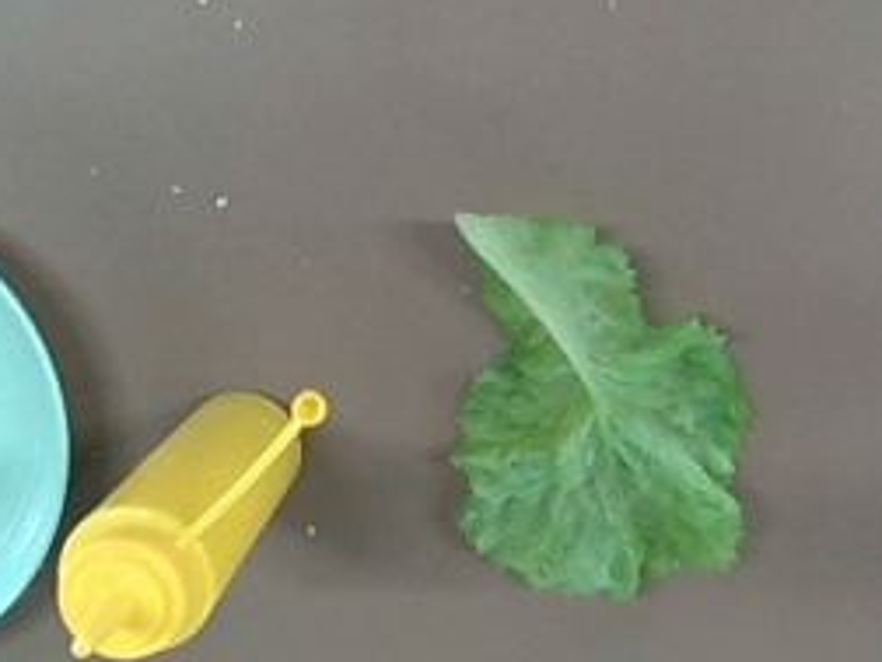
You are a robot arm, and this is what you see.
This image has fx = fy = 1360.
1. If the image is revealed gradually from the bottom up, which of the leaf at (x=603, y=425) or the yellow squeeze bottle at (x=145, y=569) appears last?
the leaf
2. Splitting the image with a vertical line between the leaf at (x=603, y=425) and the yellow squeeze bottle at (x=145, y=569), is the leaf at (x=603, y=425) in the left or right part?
right
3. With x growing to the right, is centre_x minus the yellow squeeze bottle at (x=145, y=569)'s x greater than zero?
yes
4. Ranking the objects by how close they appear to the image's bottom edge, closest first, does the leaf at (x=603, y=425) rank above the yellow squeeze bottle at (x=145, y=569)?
no
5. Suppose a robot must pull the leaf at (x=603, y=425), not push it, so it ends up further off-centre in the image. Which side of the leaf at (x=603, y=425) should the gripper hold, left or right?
right
